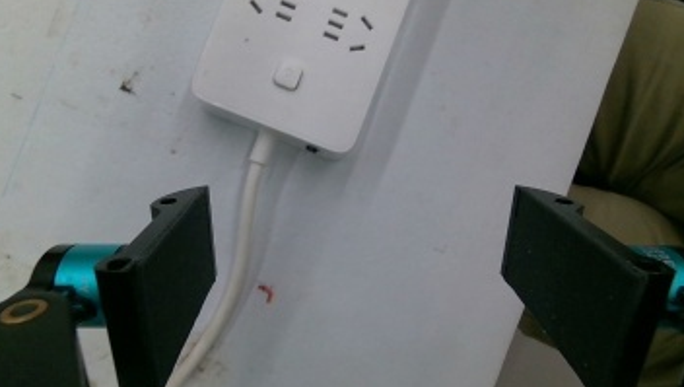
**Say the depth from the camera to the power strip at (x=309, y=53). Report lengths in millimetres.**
210 mm.

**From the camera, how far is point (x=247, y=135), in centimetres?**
23.3 cm.

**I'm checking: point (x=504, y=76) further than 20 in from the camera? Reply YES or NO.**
NO.

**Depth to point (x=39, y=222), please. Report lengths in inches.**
8.6 in.

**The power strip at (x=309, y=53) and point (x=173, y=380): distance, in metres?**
0.186 m.

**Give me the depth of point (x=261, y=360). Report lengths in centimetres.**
23.0 cm.

